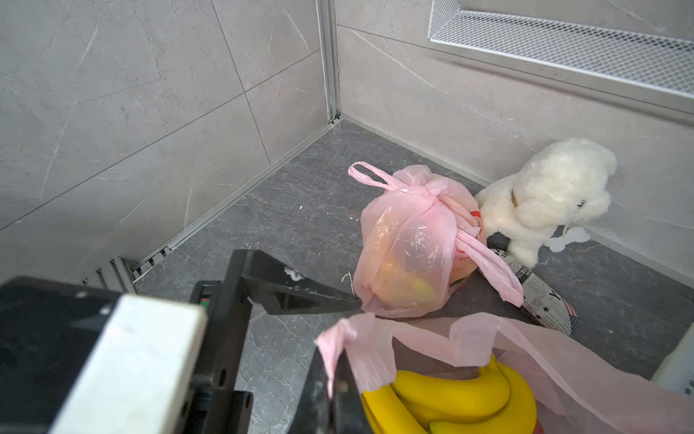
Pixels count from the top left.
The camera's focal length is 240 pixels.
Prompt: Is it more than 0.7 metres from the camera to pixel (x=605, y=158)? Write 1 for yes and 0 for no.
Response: 0

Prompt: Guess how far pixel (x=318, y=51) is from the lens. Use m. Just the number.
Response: 0.695

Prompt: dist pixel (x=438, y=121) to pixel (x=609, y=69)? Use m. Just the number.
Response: 0.327

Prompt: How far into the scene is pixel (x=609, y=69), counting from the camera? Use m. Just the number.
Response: 0.295

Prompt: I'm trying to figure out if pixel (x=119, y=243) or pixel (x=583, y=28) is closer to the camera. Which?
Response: pixel (x=583, y=28)

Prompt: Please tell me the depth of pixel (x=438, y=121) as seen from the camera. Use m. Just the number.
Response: 0.608

